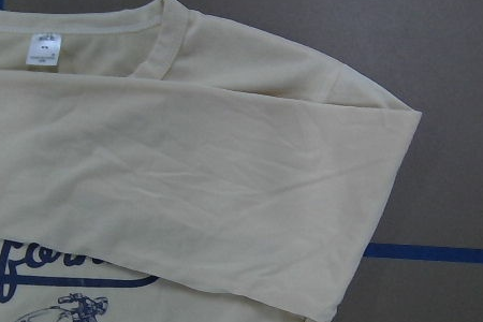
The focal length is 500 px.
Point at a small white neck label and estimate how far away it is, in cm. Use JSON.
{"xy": [44, 48], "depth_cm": 34.6}
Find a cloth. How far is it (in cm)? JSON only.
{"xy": [206, 163], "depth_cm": 34.3}
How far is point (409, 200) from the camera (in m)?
0.35
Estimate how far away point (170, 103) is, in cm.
34.5
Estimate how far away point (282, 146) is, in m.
0.34
